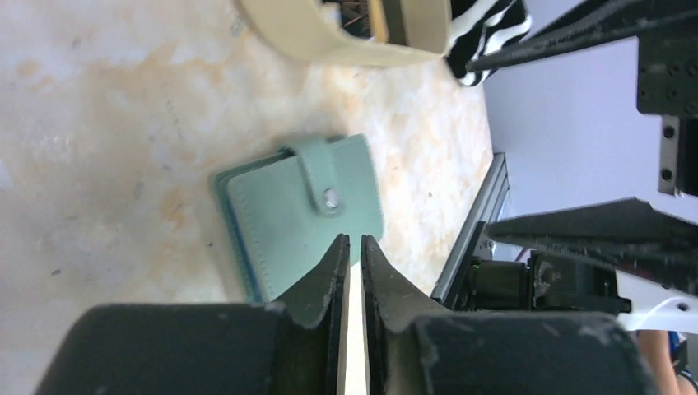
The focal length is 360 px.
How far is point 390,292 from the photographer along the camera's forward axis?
0.281 feet

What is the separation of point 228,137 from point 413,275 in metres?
0.217

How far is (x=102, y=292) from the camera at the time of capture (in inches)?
4.53

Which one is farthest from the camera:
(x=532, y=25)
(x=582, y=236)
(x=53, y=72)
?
(x=532, y=25)

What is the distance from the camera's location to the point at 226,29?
15.8 cm

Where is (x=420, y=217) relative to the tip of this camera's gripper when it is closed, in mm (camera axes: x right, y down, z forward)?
(61, 0, 185)

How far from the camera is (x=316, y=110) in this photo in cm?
21.0

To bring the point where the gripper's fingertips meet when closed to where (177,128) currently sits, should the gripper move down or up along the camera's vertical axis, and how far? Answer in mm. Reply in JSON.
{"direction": "up", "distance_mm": 46}

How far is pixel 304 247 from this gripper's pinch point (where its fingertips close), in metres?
0.035

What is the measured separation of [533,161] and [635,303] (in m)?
0.366

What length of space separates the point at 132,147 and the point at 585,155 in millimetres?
671

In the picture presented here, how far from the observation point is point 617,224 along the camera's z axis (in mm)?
153

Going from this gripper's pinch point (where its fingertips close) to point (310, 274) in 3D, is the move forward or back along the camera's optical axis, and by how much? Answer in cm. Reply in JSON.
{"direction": "back", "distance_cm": 5.0}

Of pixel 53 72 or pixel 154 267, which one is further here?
pixel 154 267

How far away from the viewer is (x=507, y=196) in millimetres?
674

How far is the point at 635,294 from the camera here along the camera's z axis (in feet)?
1.069

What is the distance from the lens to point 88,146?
11.3 cm

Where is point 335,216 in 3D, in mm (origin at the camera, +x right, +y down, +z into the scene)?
(-11, 10, 193)

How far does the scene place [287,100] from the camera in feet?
0.623

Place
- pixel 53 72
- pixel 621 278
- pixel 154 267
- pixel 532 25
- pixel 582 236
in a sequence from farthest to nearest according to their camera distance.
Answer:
pixel 532 25 → pixel 621 278 → pixel 582 236 → pixel 154 267 → pixel 53 72

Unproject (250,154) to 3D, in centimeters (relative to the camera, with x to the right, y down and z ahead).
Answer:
(-4.9, -2.0, 16.8)

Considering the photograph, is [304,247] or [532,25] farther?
[532,25]

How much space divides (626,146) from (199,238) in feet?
2.164

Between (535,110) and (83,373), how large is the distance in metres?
0.679

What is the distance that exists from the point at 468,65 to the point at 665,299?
321mm

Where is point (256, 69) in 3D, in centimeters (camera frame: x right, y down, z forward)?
(-4.8, -6.2, 17.2)
